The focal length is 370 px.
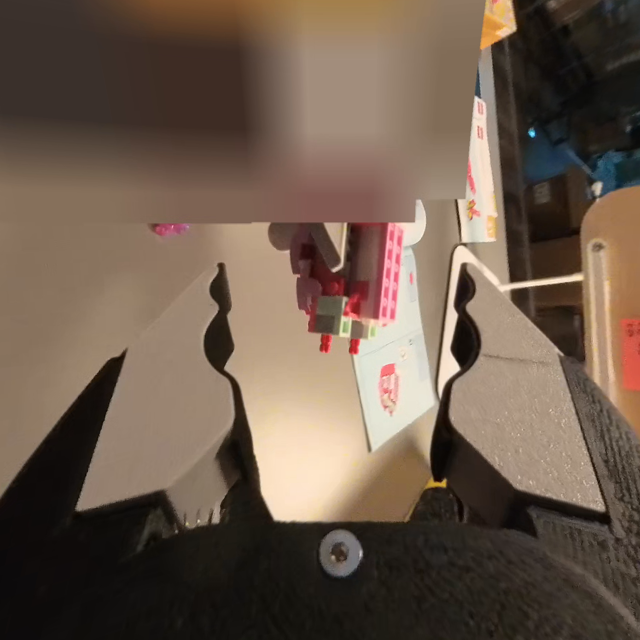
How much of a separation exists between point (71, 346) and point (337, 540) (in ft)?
0.697

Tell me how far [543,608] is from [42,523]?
72 mm

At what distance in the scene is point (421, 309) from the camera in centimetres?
44.7

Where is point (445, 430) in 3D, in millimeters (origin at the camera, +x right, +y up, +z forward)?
(26, -22, 74)

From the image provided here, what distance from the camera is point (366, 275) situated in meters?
0.152

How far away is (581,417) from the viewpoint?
71 millimetres

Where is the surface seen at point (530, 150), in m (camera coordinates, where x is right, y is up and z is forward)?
(1.801, 1.443, 2.922)

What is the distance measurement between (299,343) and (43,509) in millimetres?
259

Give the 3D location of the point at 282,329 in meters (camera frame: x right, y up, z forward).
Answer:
(-0.028, -0.006, 0.310)

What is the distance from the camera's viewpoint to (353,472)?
36.0 centimetres

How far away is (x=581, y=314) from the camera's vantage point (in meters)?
3.380

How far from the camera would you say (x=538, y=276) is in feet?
8.703

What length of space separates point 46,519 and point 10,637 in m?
0.015

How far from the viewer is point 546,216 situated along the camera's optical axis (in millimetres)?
2677

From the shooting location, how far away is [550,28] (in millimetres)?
3064

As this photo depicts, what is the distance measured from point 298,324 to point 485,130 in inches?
20.32

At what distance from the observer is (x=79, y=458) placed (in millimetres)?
72
